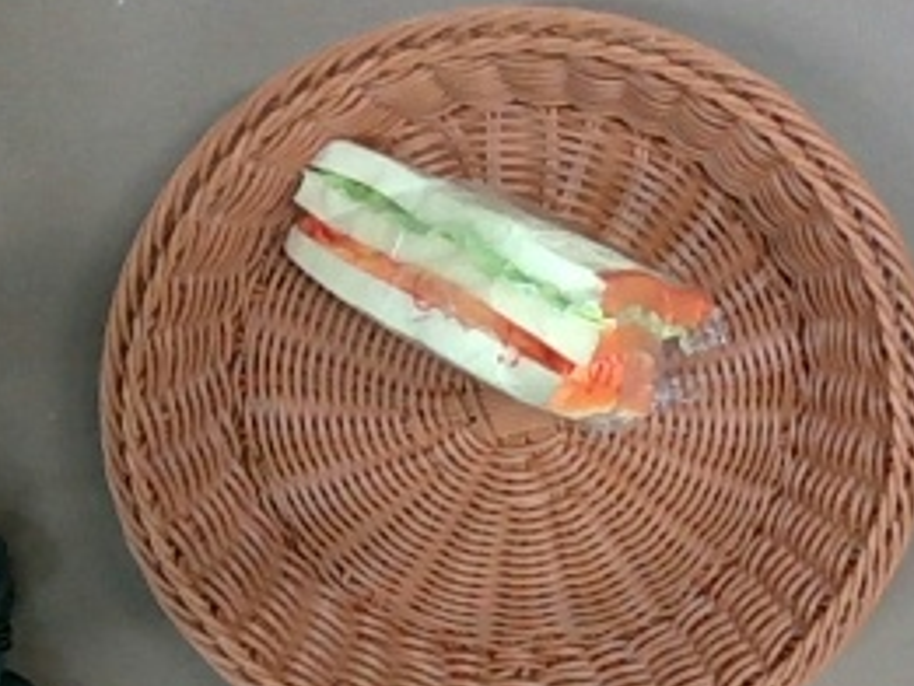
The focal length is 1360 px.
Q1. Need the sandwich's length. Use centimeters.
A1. 13.8 centimeters

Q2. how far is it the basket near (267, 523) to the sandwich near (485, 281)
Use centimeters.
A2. 14.6 centimeters

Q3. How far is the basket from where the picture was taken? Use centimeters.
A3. 51.5 centimeters

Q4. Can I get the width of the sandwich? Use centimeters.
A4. 5.4 centimeters

